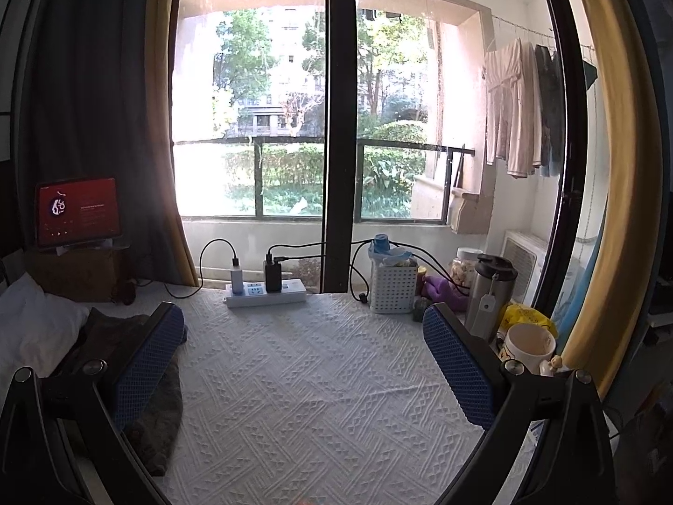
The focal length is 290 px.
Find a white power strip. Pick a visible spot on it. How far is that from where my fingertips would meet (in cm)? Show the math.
Where the fingertips would meet: pixel (307, 303), depth ≈ 12.9 cm
White power strip: pixel (255, 294), depth ≈ 63.8 cm
Ahead = object depth - fingertip depth = 63.8 - 12.9 = 50.9 cm
Right of the fingertips ≈ -11.4 cm
Down from the fingertips ≈ 12.5 cm
Straight-line distance = √(ahead² + right² + down²) = √(50.9² + (-11.4)² + 12.5²) = 53.6 cm
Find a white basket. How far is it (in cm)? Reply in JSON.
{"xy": [393, 283], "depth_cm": 57.6}
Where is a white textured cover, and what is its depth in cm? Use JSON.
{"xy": [325, 401], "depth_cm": 36.6}
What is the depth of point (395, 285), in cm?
57.6
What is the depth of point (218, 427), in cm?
30.8
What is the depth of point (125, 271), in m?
0.635
